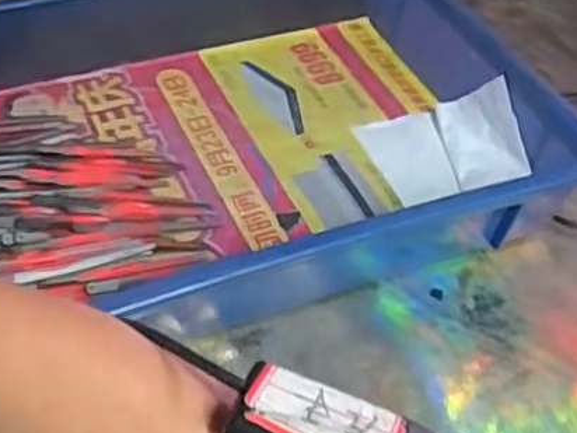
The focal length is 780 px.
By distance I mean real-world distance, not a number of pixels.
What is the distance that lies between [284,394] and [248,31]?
1.438 feet

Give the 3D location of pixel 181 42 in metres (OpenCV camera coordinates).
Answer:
(-0.088, -0.138, 0.632)

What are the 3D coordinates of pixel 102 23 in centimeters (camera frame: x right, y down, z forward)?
(-14.1, -14.5, 59.0)

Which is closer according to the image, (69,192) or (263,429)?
(263,429)

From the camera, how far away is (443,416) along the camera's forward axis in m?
0.449

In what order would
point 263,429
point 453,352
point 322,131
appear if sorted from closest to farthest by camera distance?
1. point 263,429
2. point 453,352
3. point 322,131

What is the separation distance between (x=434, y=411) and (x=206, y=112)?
28.1 cm

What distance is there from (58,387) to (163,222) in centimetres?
24.4

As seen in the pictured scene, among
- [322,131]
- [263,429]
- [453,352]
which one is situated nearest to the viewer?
[263,429]

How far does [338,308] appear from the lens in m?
0.498

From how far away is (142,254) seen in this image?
459 mm

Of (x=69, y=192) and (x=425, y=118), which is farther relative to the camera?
(x=425, y=118)

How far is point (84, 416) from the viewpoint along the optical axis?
26.8 cm

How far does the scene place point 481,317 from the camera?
505 mm

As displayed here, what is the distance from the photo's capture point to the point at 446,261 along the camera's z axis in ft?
1.741

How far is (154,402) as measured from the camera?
0.897ft

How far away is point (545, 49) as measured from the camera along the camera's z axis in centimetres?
67.7

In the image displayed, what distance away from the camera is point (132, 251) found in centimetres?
45.9

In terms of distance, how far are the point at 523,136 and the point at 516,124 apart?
1.5cm

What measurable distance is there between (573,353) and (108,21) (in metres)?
0.399

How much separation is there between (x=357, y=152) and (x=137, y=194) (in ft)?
0.561

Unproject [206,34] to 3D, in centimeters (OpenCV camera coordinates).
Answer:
(-6.8, -14.5, 63.9)
